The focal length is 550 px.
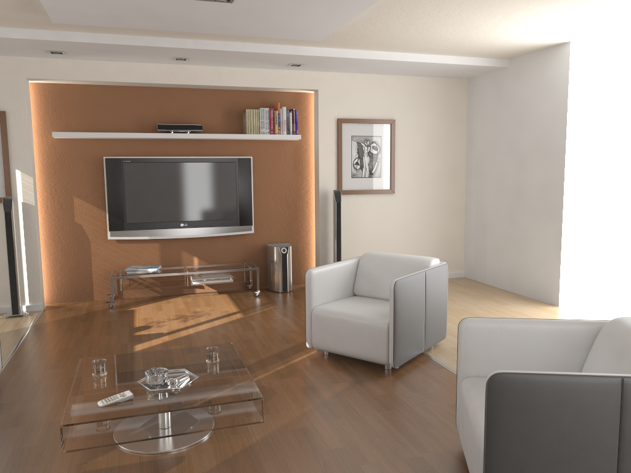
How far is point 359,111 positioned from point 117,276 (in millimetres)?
3276

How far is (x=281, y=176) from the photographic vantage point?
6.48 m

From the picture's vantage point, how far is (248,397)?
2.64m

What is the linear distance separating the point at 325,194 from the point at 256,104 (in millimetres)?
1306

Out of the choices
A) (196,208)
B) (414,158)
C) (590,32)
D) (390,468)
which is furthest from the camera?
(414,158)

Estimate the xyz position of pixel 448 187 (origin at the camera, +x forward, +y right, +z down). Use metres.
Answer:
(6.91, 1.68, -0.62)

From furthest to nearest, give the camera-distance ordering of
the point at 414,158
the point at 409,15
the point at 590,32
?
the point at 414,158, the point at 590,32, the point at 409,15

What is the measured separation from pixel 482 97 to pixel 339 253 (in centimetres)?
256

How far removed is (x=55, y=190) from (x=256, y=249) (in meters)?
2.26

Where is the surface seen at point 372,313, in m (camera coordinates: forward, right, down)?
(3.86, 0.40, 0.54)

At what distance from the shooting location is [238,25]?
13.9 feet

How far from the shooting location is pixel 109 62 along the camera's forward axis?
18.2 ft

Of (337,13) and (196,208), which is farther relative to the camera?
(196,208)

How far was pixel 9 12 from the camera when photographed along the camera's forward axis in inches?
161

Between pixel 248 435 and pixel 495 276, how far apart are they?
441 cm

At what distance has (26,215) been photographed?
17.9ft

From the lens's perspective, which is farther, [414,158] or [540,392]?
[414,158]

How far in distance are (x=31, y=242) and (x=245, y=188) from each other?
228 centimetres

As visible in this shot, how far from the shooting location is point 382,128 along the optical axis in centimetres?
653

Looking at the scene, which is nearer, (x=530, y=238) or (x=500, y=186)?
(x=530, y=238)

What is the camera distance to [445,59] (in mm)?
5811

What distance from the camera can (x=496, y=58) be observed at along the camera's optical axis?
600cm

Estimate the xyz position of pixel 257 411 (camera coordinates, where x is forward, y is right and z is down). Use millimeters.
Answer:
(2742, -289, 877)
